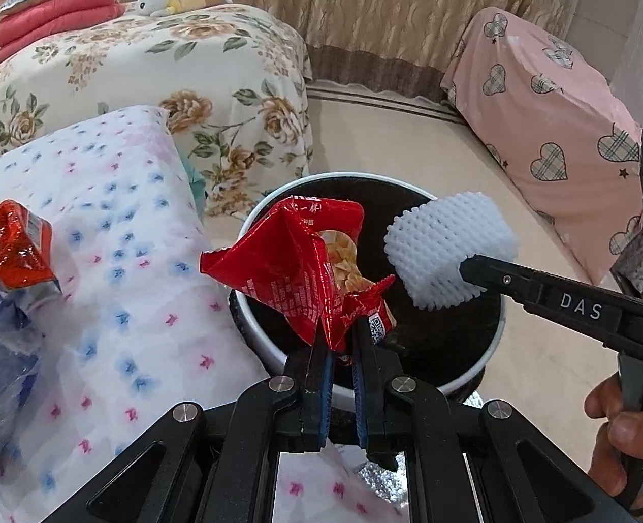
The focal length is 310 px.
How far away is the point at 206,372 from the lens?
12.9 centimetres

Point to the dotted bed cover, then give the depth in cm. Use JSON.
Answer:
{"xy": [116, 216], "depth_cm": 17.7}

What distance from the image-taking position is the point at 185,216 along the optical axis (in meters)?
0.197

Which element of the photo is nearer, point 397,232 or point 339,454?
point 339,454

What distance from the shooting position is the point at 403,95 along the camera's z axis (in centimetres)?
180.3

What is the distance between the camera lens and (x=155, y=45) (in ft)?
1.897

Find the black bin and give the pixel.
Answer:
(461, 348)

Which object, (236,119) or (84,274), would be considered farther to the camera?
(236,119)

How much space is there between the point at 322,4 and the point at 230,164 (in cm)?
130.7

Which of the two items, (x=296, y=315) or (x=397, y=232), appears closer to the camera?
(x=296, y=315)

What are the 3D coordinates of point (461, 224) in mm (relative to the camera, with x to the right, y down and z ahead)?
(89, -23, 184)

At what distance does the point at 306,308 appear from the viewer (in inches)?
4.68

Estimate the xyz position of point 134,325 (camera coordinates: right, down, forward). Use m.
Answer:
(-0.094, 0.033, 0.136)

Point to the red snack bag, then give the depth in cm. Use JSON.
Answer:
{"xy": [288, 267], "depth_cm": 11.7}

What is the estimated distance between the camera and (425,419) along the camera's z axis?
62 millimetres

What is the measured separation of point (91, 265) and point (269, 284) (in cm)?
12.3

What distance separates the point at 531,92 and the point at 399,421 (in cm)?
158.4

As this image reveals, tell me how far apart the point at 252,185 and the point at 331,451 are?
0.772 m

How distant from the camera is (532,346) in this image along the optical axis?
30.24 inches

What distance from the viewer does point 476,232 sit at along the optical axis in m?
0.179
